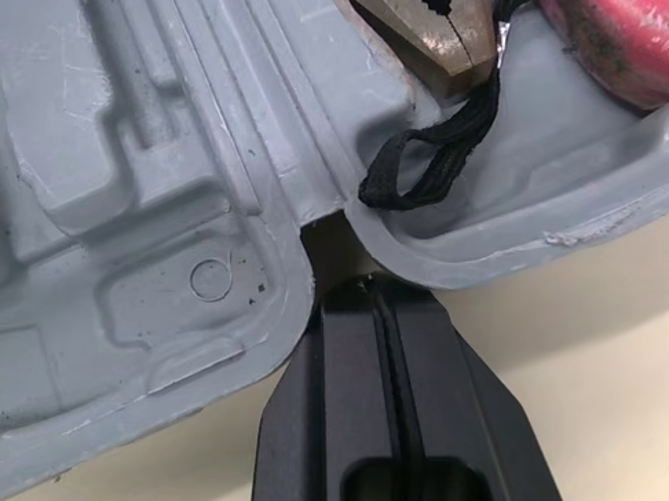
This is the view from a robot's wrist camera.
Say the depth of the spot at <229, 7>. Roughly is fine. 9cm
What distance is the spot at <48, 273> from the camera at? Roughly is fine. 10cm
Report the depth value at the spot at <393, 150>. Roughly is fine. 8cm
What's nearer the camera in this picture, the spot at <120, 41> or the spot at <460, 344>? the spot at <460, 344>
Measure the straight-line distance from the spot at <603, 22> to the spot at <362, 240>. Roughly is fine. 5cm
